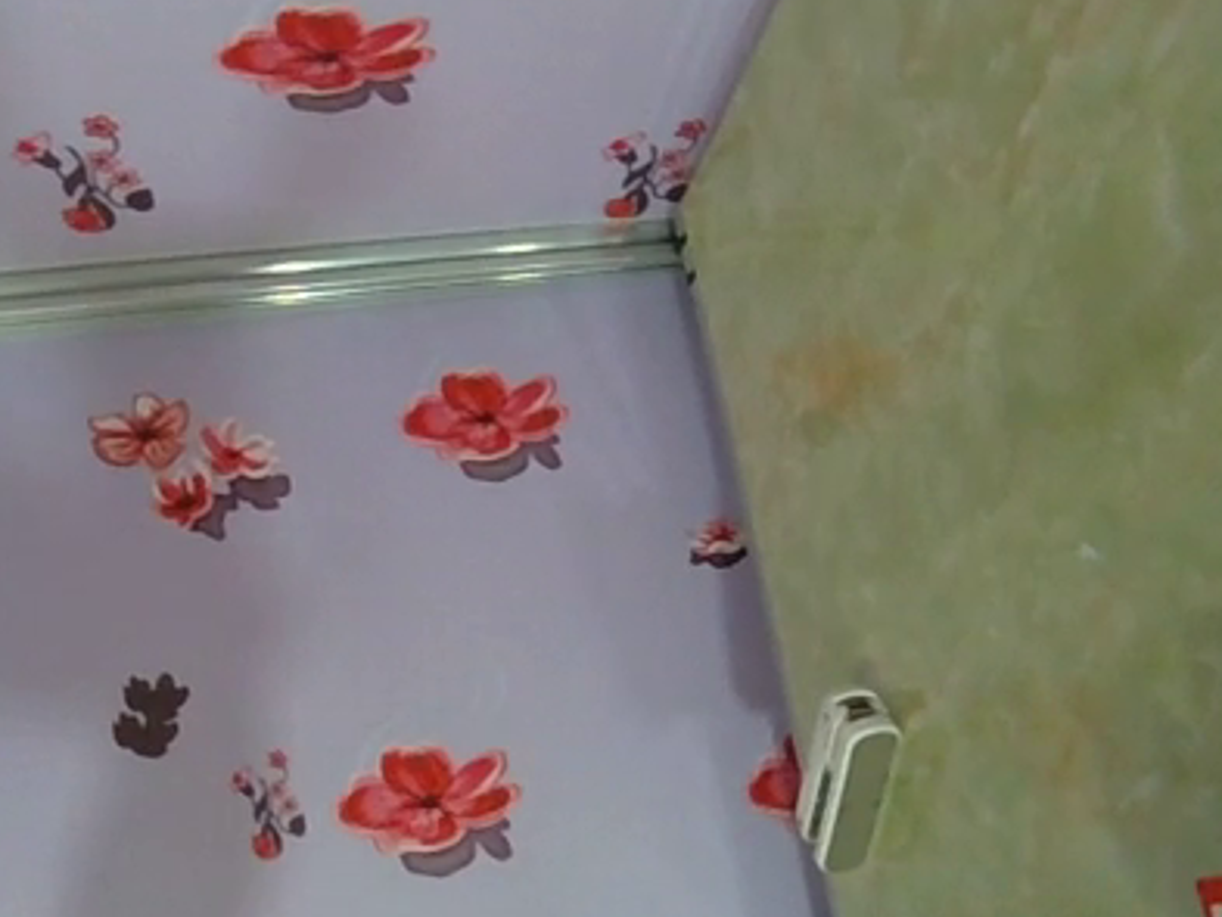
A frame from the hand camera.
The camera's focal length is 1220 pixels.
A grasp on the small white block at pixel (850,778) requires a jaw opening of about 4.5 centimeters.
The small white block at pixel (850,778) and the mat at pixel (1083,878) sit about 15.2 centimeters from each other.
